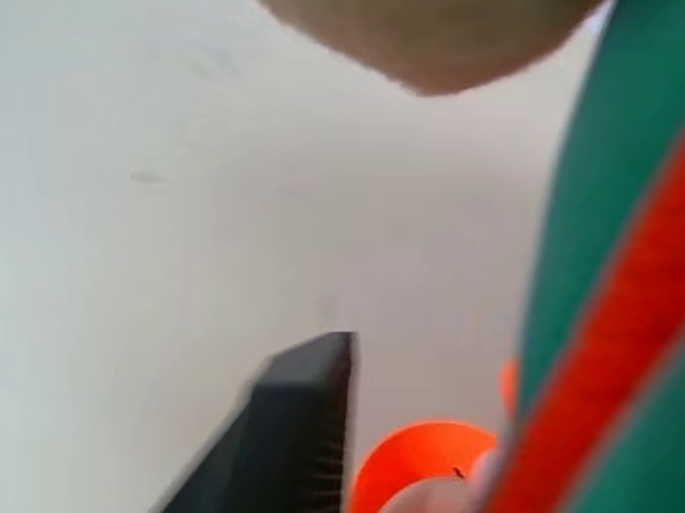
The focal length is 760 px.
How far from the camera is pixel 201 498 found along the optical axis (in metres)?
0.072

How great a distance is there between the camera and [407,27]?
0.233ft

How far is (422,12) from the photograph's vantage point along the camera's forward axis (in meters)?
0.068

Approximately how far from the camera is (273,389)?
8.4 cm

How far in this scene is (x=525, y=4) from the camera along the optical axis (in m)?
0.069
